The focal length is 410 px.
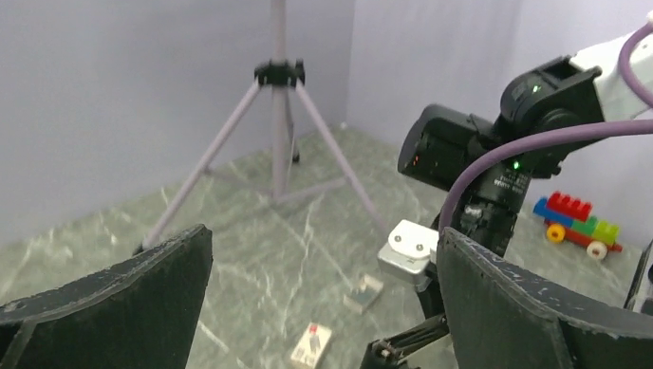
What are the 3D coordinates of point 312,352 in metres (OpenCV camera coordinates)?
(-0.015, 0.186, 0.452)

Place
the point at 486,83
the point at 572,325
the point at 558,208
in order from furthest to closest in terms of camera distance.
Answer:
the point at 486,83
the point at 558,208
the point at 572,325

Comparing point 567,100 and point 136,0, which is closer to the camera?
point 567,100

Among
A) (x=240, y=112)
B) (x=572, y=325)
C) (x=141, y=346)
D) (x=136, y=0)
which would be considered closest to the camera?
(x=572, y=325)

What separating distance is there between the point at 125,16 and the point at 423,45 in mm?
566

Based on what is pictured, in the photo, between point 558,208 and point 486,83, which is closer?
point 558,208

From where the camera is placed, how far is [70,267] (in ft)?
1.868

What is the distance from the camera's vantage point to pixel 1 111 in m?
0.541

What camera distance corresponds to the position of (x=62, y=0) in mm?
542

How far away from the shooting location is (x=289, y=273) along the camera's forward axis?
0.581 m

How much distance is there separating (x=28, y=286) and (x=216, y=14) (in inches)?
19.55

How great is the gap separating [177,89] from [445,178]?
0.522 metres

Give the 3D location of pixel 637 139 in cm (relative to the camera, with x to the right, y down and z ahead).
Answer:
(51.9, -7.4, 65.9)

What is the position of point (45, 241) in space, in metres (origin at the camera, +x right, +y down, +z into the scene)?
(-0.414, 0.084, 0.612)

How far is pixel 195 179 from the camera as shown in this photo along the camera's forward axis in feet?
1.858

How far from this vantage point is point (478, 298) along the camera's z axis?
0.335 ft

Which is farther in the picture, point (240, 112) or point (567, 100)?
point (240, 112)

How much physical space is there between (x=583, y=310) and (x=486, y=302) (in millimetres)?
26

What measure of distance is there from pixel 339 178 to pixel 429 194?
0.177m

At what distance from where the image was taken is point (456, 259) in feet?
0.401

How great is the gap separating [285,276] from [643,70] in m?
0.461

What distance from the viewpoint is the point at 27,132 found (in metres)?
0.571

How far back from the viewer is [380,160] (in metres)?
0.904
